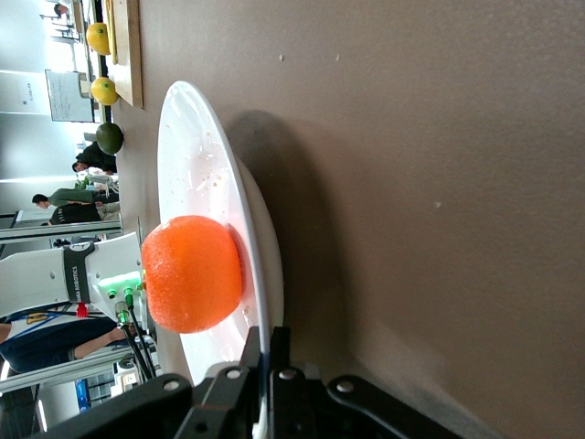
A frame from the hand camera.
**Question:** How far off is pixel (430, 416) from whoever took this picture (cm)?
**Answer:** 11.4 centimeters

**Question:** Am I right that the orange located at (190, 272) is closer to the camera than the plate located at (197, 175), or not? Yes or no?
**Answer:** Yes

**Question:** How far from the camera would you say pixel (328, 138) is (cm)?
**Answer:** 14.9 centimeters

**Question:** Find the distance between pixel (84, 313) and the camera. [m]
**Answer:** 0.721 meters

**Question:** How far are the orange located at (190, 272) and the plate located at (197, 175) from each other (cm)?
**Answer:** 9.7 centimeters

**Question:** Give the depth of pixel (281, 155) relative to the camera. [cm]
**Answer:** 18.4 centimeters

